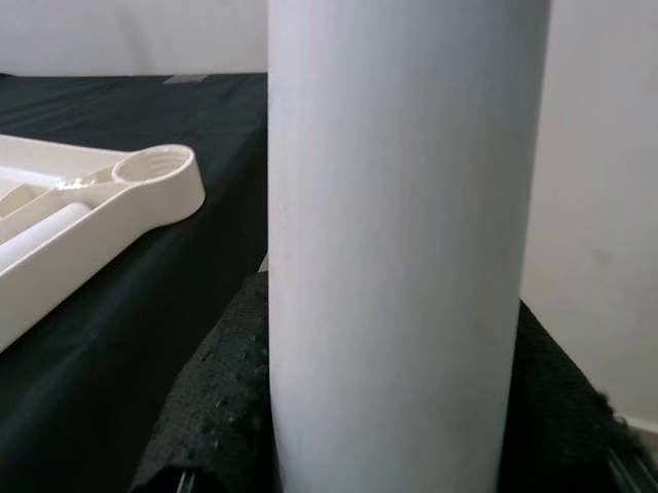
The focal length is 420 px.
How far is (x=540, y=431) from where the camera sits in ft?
0.19

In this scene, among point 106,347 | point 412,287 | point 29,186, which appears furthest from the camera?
point 29,186

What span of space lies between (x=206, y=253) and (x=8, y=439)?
158mm

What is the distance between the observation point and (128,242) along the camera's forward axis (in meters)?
0.27

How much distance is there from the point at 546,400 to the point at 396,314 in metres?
0.03

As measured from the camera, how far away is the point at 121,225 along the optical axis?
0.26 metres

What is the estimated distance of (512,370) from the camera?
6.4cm

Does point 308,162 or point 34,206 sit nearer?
point 308,162

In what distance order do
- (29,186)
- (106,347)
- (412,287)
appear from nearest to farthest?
(412,287) → (106,347) → (29,186)

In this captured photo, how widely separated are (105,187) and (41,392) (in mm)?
130

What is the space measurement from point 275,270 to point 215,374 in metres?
0.02

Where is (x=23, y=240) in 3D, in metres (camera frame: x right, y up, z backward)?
(-0.170, 0.003, -0.225)

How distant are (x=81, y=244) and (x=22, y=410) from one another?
0.09m

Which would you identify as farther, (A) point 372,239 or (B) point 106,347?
(B) point 106,347

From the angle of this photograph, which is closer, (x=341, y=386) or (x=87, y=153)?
(x=341, y=386)

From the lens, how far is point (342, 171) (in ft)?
0.18

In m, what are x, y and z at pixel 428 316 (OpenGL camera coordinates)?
(0.012, -0.009, -0.053)

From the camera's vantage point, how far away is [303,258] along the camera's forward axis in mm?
56

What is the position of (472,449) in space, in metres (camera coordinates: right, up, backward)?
(0.019, -0.028, -0.057)

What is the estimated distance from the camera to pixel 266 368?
6.2 centimetres

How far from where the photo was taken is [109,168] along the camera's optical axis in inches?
11.22

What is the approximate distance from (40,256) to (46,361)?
5.7 centimetres

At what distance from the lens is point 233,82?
1.820 feet
